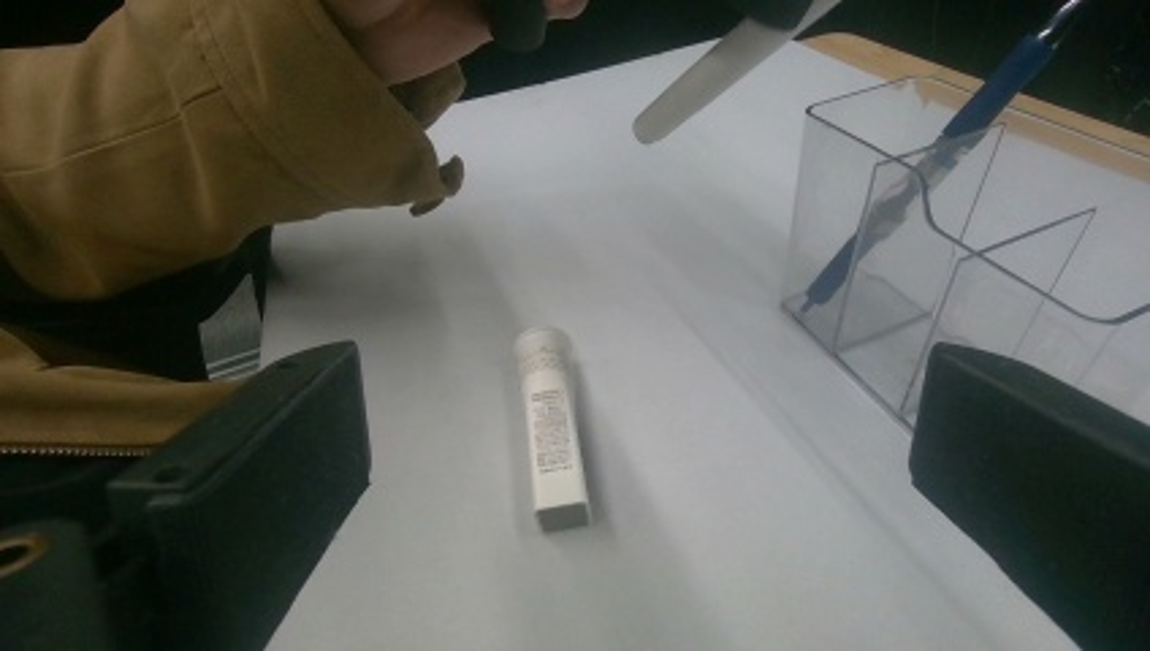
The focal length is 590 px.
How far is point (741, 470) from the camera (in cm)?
23.1
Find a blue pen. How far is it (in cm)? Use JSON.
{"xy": [1032, 52], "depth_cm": 19.9}
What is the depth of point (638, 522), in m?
0.219
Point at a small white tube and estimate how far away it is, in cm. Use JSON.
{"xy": [541, 345], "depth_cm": 25.9}
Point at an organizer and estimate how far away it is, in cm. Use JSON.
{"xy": [953, 275], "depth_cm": 19.0}
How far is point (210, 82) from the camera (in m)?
0.247
